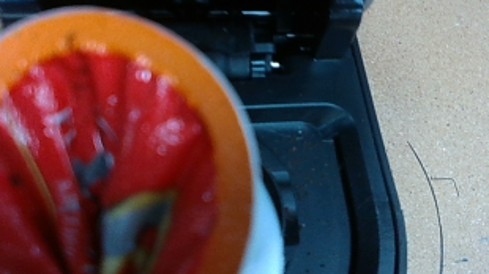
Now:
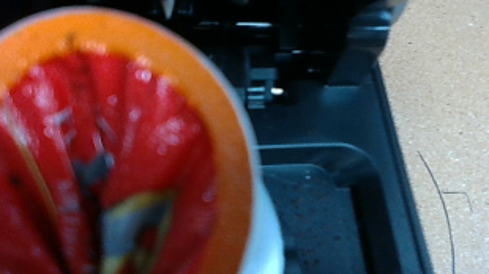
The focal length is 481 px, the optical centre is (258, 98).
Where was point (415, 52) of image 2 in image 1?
[405, 51]
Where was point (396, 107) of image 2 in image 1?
[387, 102]
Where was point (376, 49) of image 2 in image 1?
[352, 27]
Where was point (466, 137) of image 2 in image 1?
[453, 128]
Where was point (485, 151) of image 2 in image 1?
[470, 141]
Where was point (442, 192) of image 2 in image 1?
[431, 179]
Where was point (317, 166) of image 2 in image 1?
[307, 122]
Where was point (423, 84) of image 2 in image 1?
[412, 80]
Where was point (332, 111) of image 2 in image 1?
[318, 78]
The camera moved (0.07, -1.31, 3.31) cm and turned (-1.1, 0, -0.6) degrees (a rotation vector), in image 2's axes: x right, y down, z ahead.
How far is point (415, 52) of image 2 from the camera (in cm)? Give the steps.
Match in image 1: (405, 51)
Lens distortion: small
With the camera's turn undone = (405, 51) rotated by (1.1, 0, 0.6) degrees = (406, 43)
Disparity in x = 406 - 415 = -9 px, too small to triangulate
Depth ~ 48.7 cm
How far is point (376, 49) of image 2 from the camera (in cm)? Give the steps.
Match in image 1: (352, 27)
Lens distortion: small
With the camera's turn undone = (352, 27) rotated by (1.1, 0, 0.6) degrees = (353, 19)
Disparity in y = 19 - 49 = -30 px
Pixels from centre = 19 - 98 = -79 px
Depth = (focal length * move down - pixels from centre * move ahead) / disparity = (481 * (-1.31) - (-79) * 3.31) / (-30) = (-630.11 - (-261.49)) / (-30) = -368.62 / (-30) = 12.3 cm
